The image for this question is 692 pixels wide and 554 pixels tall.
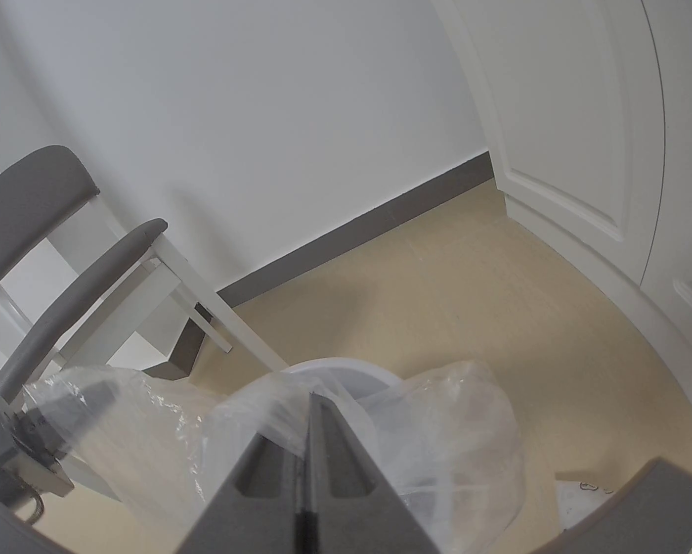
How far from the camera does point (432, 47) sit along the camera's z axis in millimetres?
531

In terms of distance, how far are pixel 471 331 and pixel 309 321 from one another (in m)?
0.40

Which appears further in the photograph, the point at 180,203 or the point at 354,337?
the point at 180,203

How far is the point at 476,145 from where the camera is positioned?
0.71m

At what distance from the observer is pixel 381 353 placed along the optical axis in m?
0.51

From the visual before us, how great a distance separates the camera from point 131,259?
0.24 metres

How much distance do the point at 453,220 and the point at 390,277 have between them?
25.9 centimetres

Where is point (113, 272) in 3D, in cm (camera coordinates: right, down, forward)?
(-26.8, -0.3, 22.1)

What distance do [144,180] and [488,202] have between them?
1056 millimetres

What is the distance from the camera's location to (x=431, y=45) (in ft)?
1.73

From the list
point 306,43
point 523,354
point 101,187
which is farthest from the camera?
point 101,187

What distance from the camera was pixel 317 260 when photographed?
862 millimetres

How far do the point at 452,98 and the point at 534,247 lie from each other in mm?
460

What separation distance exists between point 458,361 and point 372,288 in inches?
11.66

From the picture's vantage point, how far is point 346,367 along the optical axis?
219mm

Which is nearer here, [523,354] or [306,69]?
[523,354]

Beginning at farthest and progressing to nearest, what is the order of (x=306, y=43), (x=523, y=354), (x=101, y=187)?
1. (x=101, y=187)
2. (x=306, y=43)
3. (x=523, y=354)

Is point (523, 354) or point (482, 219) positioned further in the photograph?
point (482, 219)

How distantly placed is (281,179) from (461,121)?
561mm

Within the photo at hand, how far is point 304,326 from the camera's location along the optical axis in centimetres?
67.7

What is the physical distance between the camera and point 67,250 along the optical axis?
0.44 meters

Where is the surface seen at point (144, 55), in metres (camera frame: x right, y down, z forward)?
(-0.523, -0.611, 0.407)

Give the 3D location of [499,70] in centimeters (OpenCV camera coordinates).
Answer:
(27.3, -33.4, 32.6)
